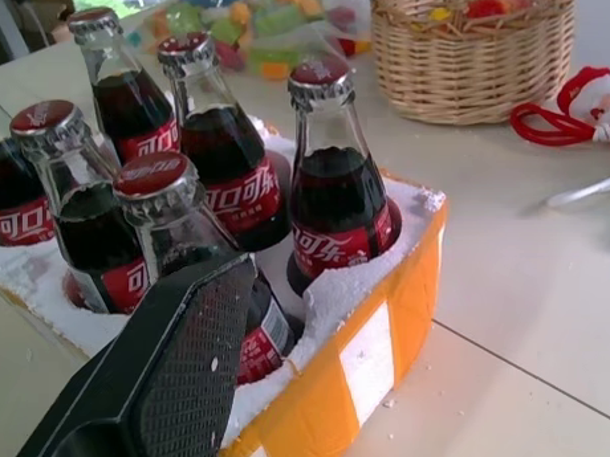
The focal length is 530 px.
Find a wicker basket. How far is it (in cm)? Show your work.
Position in the image: (460, 72)
Opposite edges: (374, 46), (573, 30)
Size in pixels = sqrt((573 - 374)^2 + (46 - 30)^2) = 200 px
Actual size: about 18.6 cm
Distance = focal length * actual size / size in pixels = 530 * 18.6 / 200 = 49.3 cm
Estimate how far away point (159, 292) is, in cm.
7.6
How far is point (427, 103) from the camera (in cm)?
49.3
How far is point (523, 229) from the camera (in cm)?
39.4
